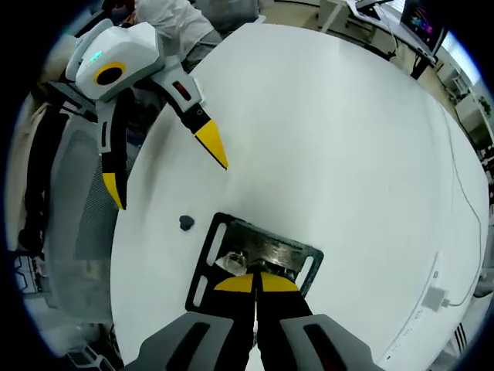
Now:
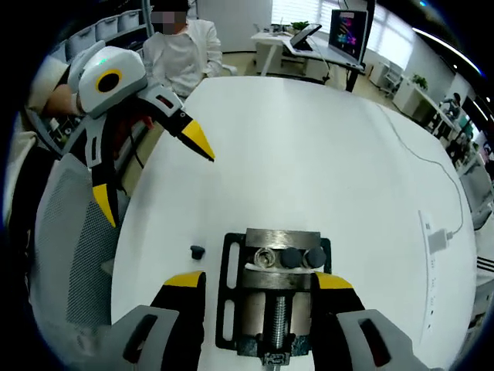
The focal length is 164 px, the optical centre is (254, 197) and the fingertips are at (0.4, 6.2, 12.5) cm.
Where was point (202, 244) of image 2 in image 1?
[193, 216]
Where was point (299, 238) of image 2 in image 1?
[282, 253]
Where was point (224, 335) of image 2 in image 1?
[194, 301]
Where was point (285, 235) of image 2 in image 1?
[266, 245]
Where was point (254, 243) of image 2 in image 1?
[234, 242]
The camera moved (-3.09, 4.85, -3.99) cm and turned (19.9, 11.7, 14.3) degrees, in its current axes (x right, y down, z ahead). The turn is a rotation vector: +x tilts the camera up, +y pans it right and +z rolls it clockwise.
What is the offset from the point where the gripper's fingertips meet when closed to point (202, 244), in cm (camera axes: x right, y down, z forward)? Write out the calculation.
Match in image 1: (193, 216)
Lens distortion: small
Without the rotation = (193, 216) rotated by (-19.9, -11.7, -14.3) degrees = (156, 309)
Parallax in y = 309 - 244 = 65 px
Pixels from centre = 309 - 197 = 112 px
Depth = (focal length × move down - pixels from centre × move ahead) / parallax = (164 × 4.85 - 112 × (-3.99)) / 65 = (795.4 - (-446.88)) / 65 = 1242.28 / 65 = 19.1 cm
Right of the camera ≈ -6.4 cm
Down from the camera ≈ 5.8 cm
Offset = (right, down, depth) - fingertips = (-6.4, 5.8, 19.1) - (0.4, 6.2, 12.5) = (-6.8, -0.4, 6.6) cm
Between the fingers? no
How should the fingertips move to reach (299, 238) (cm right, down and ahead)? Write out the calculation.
Match in image 1: (282, 253)
Lens distortion: small
Without the rotation = (282, 253) rotated by (-19.9, -11.7, -14.3) degrees = (274, 319)
Parallax in y = 319 - 238 = 81 px
Pixels from centre = 319 - 197 = 122 px
Depth = (focal length × move down - pixels from centre × move ahead) / parallax = (164 × 4.85 - 122 × (-3.99)) / 81 = (795.4 - (-486.78)) / 81 = 1282.18 / 81 = 15.8 cm
Right of the camera ≈ 4.6 cm
Down from the camera ≈ 4.1 cm
Offset = (right, down, depth) - fingertips = (4.6, 4.1, 15.8) - (0.4, 6.2, 12.5) = (4.2, -2.1, 3.3) cm
Between the fingers? no
